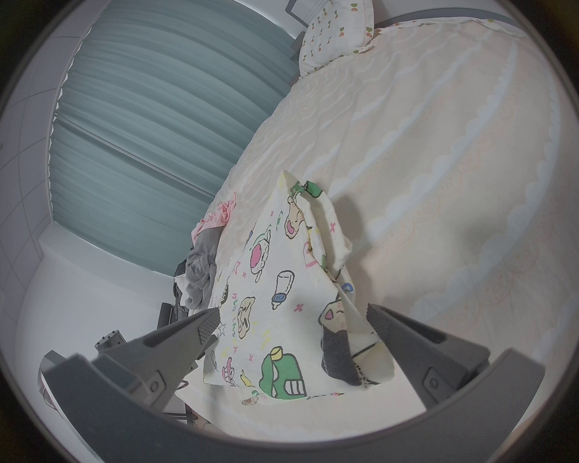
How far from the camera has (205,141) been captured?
1195mm

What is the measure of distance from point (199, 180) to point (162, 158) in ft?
1.44

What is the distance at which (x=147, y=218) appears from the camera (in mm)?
1442

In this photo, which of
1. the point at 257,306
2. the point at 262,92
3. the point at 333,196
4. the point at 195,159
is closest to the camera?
the point at 257,306

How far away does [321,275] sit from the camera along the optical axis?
9.7 centimetres

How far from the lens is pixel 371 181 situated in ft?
0.47

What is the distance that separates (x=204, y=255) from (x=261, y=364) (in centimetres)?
49.6

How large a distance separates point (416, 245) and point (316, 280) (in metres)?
0.08

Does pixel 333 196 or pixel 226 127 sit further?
pixel 226 127

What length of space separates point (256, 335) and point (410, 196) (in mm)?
178

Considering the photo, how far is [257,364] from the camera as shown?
10.4 cm

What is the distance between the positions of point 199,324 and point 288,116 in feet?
2.19

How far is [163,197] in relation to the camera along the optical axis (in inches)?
54.10

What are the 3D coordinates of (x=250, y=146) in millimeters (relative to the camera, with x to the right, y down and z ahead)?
(-253, -560, 940)

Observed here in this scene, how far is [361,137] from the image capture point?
17.5cm

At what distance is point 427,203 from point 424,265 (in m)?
0.05

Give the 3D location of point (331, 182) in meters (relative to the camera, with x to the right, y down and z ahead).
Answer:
(0.054, -0.062, 0.187)

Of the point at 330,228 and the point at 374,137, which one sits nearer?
the point at 330,228

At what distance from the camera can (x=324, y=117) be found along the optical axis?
0.921ft

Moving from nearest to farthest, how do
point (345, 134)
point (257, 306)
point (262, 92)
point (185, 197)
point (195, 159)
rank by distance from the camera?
point (257, 306) → point (345, 134) → point (262, 92) → point (195, 159) → point (185, 197)

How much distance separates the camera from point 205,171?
136.3 cm

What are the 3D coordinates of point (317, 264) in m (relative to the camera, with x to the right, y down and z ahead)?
(0.019, 0.022, 0.103)

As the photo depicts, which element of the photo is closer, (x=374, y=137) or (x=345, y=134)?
(x=374, y=137)
